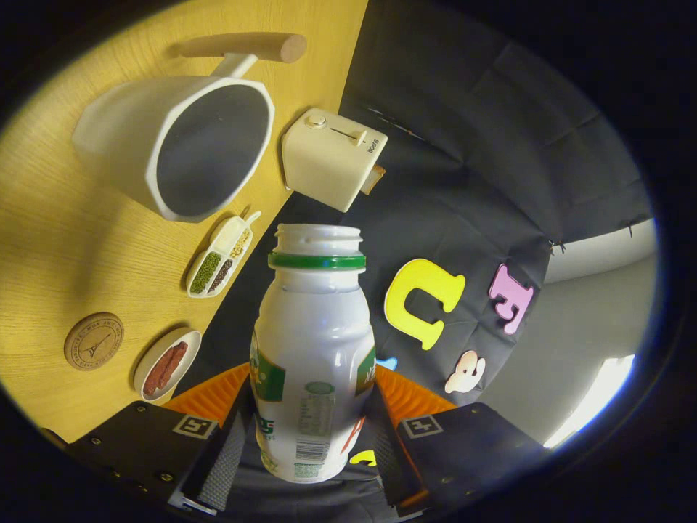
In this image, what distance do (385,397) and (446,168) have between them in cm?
92.3

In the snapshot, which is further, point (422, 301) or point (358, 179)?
point (422, 301)

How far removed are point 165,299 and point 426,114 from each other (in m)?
0.866

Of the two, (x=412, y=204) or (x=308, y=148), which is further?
(x=412, y=204)

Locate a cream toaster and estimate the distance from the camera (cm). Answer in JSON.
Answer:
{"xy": [332, 158], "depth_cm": 33.3}

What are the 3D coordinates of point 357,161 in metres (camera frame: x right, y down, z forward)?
(0.018, -0.171, 0.328)

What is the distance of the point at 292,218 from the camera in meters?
0.699

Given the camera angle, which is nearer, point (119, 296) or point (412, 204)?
point (119, 296)

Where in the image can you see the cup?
[184,145]

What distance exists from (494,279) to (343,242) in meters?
0.944

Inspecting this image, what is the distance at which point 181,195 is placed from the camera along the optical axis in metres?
0.092

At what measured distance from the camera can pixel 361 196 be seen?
742mm

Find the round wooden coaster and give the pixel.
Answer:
(94,341)

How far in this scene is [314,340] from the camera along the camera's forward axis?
0.082m

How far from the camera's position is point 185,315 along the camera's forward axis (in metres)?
0.341

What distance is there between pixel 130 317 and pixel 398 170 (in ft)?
2.781

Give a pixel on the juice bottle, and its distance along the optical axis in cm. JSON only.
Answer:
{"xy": [313, 356], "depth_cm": 8.1}

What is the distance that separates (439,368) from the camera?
2.519 feet

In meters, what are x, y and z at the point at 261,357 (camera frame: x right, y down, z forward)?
(-0.035, 0.045, 0.085)

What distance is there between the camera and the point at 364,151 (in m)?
0.324

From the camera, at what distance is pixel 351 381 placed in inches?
3.36

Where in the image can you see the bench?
[53,240]
